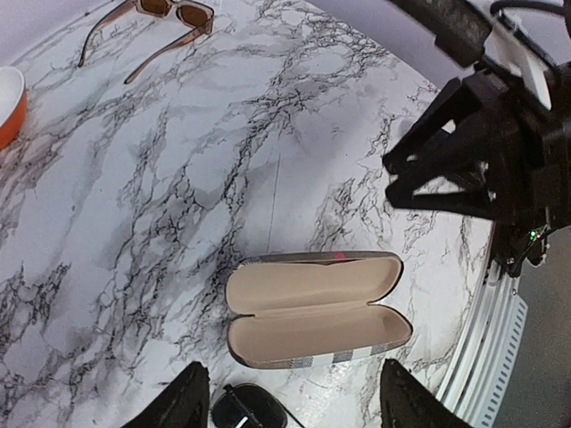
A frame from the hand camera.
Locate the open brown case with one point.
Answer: x=316, y=308
